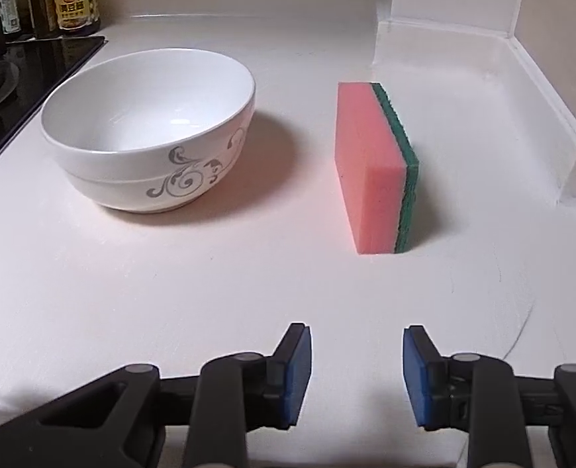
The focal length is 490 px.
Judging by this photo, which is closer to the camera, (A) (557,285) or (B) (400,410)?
(B) (400,410)

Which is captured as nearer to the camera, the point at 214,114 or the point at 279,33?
the point at 214,114

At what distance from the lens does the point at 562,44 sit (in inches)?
14.13

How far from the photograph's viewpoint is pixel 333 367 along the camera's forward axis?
9.93 inches

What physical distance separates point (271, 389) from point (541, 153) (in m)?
0.369

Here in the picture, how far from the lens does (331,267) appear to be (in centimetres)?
30.3

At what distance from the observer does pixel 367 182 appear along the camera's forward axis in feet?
0.901

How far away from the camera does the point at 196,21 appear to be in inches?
24.66

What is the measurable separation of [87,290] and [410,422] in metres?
0.201

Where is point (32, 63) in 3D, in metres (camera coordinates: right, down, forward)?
(-0.332, -0.209, 0.540)

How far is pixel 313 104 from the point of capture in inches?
18.06

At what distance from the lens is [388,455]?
214 millimetres

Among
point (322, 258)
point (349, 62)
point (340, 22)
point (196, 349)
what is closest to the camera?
point (196, 349)

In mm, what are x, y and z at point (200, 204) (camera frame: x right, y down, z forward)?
(-63, -21, 348)

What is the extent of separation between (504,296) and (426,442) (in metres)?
0.113

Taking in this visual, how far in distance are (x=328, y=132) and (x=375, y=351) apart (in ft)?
0.730

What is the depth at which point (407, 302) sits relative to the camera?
0.926 ft

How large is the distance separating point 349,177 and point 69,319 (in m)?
0.199

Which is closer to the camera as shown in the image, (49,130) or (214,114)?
(49,130)

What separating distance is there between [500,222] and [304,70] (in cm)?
28.1

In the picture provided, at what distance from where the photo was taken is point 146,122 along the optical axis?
0.392m

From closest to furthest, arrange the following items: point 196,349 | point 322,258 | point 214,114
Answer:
point 196,349
point 322,258
point 214,114

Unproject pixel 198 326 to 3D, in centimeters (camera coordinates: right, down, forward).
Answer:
(-5.1, 5.1, 27.1)
